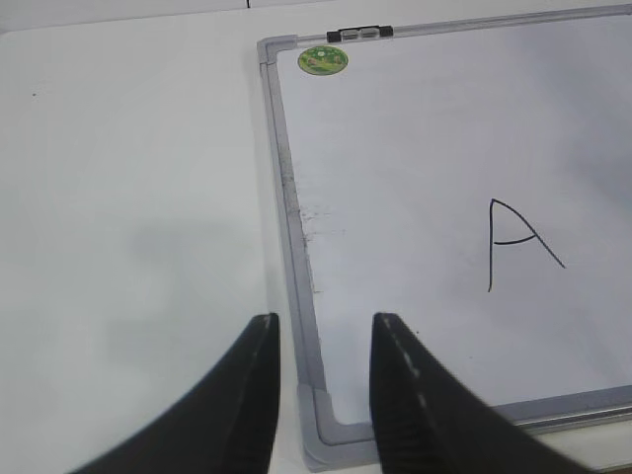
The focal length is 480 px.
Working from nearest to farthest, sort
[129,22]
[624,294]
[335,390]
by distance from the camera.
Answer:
[335,390], [624,294], [129,22]

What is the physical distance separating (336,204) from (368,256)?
57 millimetres

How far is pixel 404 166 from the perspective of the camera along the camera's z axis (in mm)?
425

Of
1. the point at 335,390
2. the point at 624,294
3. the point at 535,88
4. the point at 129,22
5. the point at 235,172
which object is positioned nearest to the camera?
the point at 335,390

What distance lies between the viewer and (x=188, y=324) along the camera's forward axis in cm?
34.1

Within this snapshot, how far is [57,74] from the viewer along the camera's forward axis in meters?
0.53

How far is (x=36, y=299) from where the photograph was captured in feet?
1.17

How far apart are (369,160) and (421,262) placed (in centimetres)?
11.3

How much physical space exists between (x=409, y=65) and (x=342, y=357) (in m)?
0.33

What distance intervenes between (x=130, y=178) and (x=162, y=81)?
143 millimetres

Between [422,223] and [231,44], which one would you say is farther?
[231,44]

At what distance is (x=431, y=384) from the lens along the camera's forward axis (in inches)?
3.33

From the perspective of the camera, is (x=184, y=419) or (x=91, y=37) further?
(x=91, y=37)

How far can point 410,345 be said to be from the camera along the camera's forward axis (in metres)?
0.10

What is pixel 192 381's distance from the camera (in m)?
0.32

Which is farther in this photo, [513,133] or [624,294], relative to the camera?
[513,133]

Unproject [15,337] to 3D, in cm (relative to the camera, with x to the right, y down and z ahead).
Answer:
(-20.8, 8.1, 33.9)

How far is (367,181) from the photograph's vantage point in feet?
1.36

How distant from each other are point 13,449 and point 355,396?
0.21 metres

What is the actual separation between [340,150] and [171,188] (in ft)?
0.50

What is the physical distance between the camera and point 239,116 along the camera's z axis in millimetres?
482

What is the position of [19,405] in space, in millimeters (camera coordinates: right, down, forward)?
(-187, 117, 309)

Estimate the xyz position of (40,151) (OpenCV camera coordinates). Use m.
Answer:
(-0.256, -0.064, 0.457)
